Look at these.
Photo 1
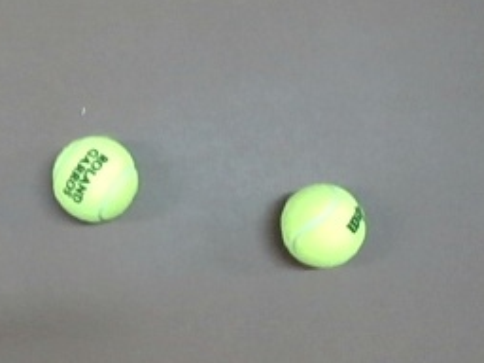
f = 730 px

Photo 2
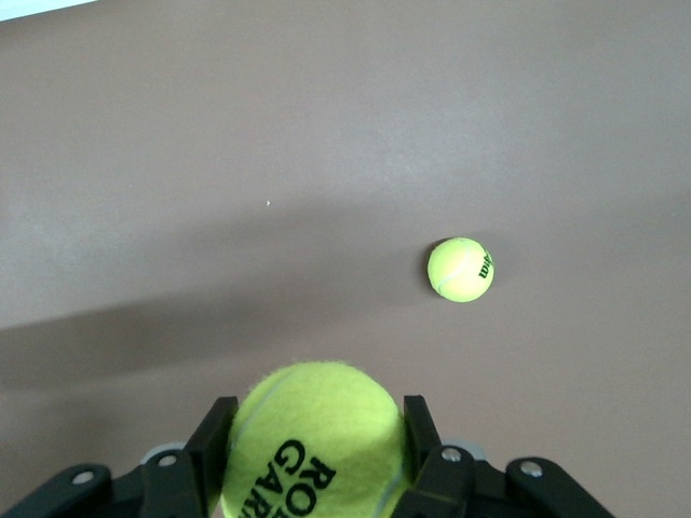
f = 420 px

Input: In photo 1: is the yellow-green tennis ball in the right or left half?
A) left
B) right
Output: A)
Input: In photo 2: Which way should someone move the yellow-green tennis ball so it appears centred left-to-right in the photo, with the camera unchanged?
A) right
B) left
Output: B)
